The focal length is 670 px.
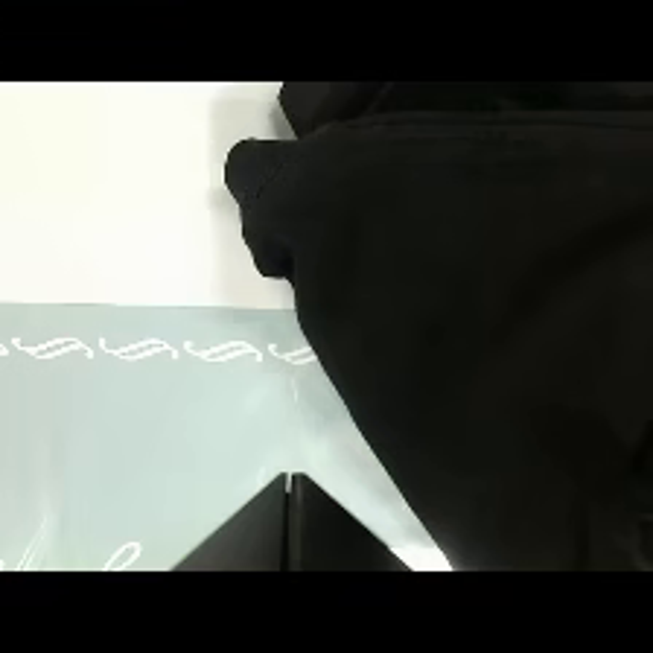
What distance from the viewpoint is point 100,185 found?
272 mm

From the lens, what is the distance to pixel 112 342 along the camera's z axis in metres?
0.29

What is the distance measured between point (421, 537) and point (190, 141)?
21.7cm

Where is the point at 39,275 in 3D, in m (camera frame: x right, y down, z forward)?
(-0.103, -0.037, 0.282)

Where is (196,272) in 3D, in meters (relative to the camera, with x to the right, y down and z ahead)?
(-0.037, -0.039, 0.286)

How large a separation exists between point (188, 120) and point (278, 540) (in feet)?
0.60

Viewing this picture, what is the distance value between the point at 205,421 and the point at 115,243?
89 millimetres

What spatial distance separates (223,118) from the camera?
0.873 feet

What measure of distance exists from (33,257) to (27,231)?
1.1 centimetres

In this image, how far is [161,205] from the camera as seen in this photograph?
0.28 meters

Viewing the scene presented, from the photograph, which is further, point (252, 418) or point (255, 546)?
point (252, 418)

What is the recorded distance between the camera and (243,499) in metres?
0.32

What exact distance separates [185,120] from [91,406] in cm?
13.1

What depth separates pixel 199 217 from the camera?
10.96 inches

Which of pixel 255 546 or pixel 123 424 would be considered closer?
pixel 255 546

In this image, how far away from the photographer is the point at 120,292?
28.7cm

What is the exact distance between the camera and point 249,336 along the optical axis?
0.30m

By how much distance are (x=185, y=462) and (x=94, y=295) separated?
3.45 inches

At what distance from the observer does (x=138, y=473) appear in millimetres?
315

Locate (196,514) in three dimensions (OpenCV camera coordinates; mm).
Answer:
(-42, 74, 324)
